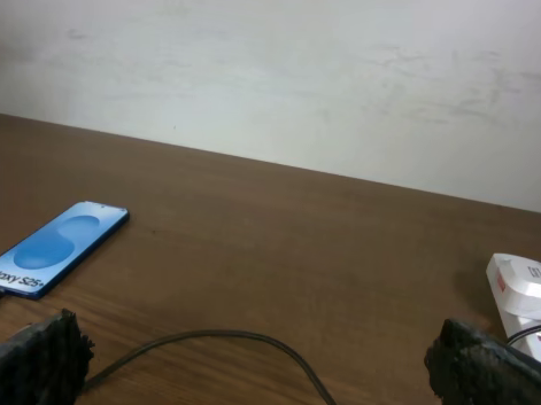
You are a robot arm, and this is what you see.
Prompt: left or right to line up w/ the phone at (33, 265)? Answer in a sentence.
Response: To center on the phone at (33, 265), the arm must translate left.

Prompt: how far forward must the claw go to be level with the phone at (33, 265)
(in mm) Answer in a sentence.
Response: For the fingertips to be even with the phone at (33, 265), the arm must advance 226 millimeters.

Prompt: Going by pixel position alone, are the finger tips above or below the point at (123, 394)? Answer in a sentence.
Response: In the picture, the finger tips are above the point at (123, 394).

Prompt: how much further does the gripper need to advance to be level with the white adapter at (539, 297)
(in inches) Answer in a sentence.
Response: In the gripper's forward direction, the gap from the tips to the white adapter at (539, 297) measures 7.0 inches.

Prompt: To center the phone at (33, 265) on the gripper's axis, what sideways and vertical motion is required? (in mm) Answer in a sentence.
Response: The alignment correction needed for the phone at (33, 265) in the gripper's frame is 224 millimeters to the left and 139 millimeters down.

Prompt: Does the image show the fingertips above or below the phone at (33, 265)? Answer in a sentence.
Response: In the image, the fingertips are below the phone at (33, 265).

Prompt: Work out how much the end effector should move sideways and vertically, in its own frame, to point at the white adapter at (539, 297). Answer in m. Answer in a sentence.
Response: To line the gripper up with the white adapter at (539, 297) in its own frame, it should move 0.231 meters to the right and 0.134 meters down.

